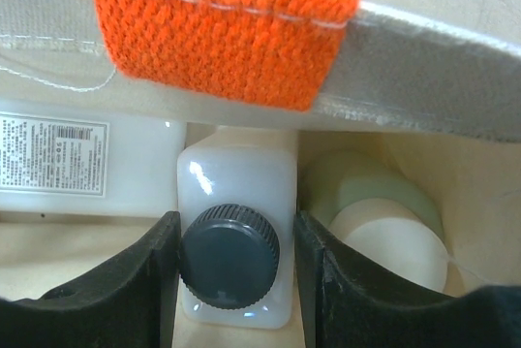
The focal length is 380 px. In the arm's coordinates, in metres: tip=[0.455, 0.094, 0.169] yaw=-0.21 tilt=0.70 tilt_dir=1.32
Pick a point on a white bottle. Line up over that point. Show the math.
White bottle: pixel (238, 174)
Going straight down, the gripper lands at: (238, 219)
Error right in the image ≈ 0.000 m
Error up in the image ≈ 0.019 m
Image right, in the arm's axes = (cos(yaw), sin(yaw)) = (cos(-0.21), sin(-0.21)) = (0.978, -0.208)
Image up, in the arm's axes = (-sin(yaw), cos(yaw)) = (0.208, 0.978)
Move = error right × image right + error up × image up = 0.000 × (0.978, -0.208) + 0.019 × (0.208, 0.978) = (0.004, 0.019) m
New position = tip + move = (0.455, 0.094) + (0.004, 0.019) = (0.459, 0.113) m
Distance to move = √(0.004² + 0.019²) = 0.019 m
Lined up before the move (within 0.02 m)? 0.019 < 0.02, so yes
